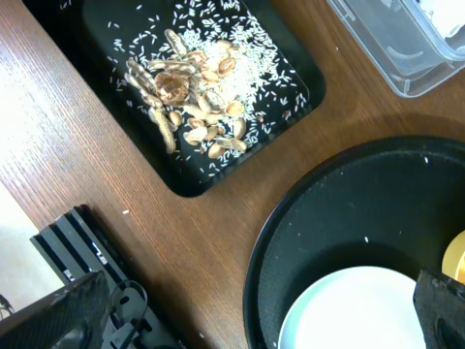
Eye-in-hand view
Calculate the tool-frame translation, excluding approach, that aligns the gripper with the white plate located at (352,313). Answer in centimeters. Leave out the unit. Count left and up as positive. [-9.9, -22.7]
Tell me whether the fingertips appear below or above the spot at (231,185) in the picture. below
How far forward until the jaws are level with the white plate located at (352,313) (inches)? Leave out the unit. 7.1
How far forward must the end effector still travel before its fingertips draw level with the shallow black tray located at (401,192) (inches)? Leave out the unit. 9.4
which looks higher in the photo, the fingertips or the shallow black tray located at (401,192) the shallow black tray located at (401,192)
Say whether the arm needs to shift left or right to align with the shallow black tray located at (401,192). right
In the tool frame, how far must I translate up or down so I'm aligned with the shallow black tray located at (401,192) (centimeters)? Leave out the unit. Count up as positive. -10.0
